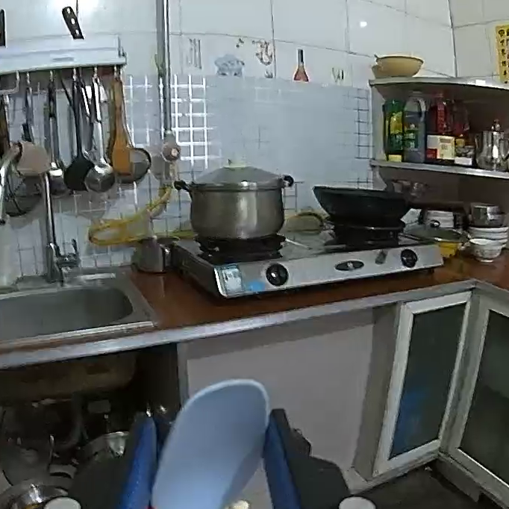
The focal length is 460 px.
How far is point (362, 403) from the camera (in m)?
1.267
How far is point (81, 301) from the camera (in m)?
1.131
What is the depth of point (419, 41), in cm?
155.9
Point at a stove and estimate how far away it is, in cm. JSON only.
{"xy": [327, 256], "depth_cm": 108.2}
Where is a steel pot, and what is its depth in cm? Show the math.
Location: (236, 202)
Edges: (233, 166), (233, 239)
Size in pixels = 239 - 166 = 73 px
Physical size ≈ 18.6 cm
Depth = focal length × physical size / size in pixels = 460 × 18.6 / 73 = 117.2 cm
